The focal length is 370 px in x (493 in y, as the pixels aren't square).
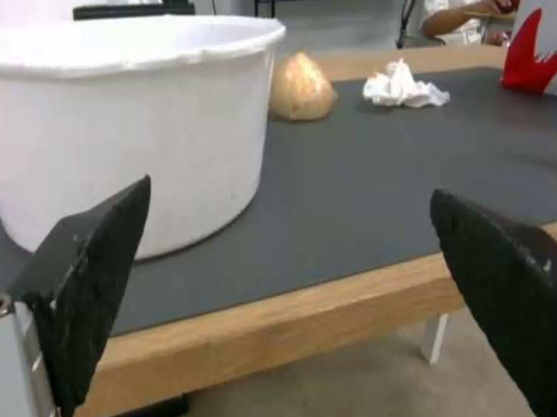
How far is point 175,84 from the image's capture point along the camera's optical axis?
17.4cm

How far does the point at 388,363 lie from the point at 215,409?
572 millimetres

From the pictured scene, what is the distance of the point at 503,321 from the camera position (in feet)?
0.312

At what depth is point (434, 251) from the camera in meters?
0.230

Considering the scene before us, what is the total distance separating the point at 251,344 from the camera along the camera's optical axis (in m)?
0.192

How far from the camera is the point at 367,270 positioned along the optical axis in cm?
21.6

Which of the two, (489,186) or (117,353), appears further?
(489,186)

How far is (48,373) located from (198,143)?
0.134 m

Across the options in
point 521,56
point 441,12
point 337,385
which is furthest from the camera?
point 441,12

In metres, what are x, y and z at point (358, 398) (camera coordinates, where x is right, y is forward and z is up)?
(0.242, 1.118, -0.432)

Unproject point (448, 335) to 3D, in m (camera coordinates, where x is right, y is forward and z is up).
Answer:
(0.604, 1.325, -0.340)

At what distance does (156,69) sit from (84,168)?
0.175 ft

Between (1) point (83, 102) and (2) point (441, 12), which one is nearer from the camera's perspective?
(1) point (83, 102)

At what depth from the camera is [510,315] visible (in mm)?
93

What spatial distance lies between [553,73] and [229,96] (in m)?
0.497

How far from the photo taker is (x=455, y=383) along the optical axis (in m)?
1.172

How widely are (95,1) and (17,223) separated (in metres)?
0.604

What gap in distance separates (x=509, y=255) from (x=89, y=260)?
0.340 feet

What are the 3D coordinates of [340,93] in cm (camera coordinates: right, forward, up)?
(8.8, 52.5, 12.4)

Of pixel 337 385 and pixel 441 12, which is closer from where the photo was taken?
pixel 337 385

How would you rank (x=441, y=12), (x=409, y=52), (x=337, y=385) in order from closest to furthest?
(x=409, y=52)
(x=337, y=385)
(x=441, y=12)

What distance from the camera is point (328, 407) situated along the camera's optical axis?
3.579 feet

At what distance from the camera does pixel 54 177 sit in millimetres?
177
